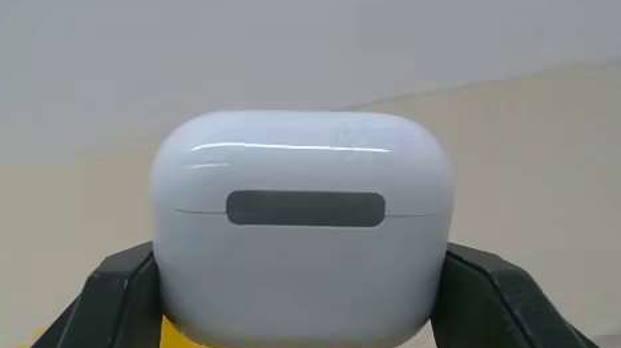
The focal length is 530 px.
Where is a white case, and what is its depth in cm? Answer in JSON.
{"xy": [302, 221], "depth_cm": 8.2}
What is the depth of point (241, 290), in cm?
8.6
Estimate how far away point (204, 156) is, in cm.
8.0
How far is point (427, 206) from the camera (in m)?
0.081
